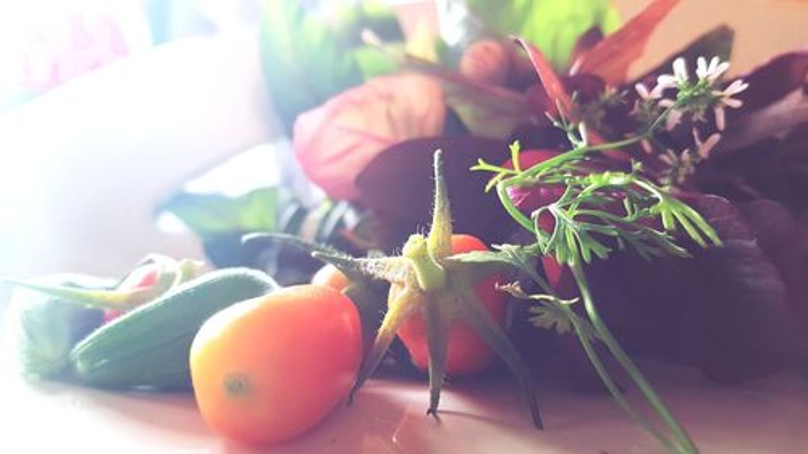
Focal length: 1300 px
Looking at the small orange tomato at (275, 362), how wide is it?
about 2.3 cm
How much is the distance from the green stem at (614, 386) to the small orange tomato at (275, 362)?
about 5.3 cm
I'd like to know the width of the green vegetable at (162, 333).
about 1.7 cm
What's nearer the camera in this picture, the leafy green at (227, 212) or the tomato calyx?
the tomato calyx
